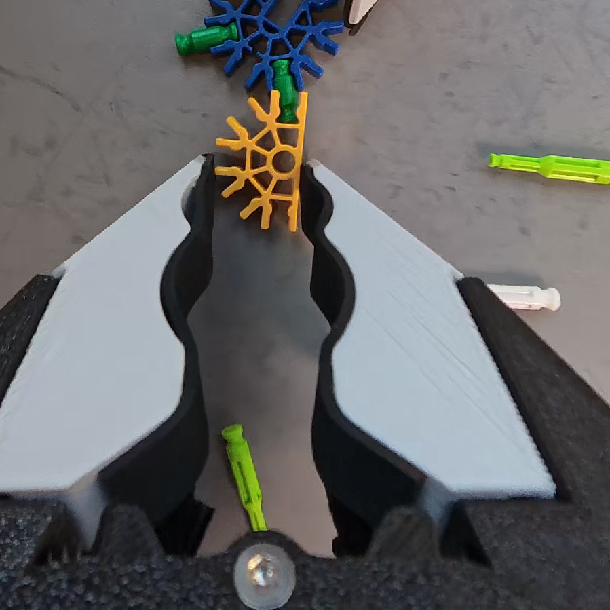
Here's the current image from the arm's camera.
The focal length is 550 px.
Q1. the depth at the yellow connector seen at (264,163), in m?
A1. 0.15 meters.

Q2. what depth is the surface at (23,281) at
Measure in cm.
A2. 15 centimeters.

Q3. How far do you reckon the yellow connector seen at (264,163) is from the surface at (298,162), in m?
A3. 0.01 meters.

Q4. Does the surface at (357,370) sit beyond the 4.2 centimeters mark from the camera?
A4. Yes.

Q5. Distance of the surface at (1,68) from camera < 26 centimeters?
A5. Yes.

